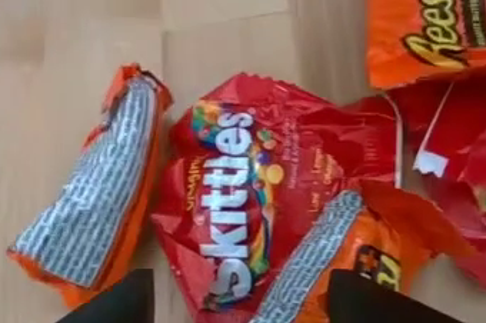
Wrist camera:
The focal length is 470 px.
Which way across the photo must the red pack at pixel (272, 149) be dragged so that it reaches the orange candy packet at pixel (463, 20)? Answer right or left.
Right.
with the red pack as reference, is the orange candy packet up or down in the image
Up.
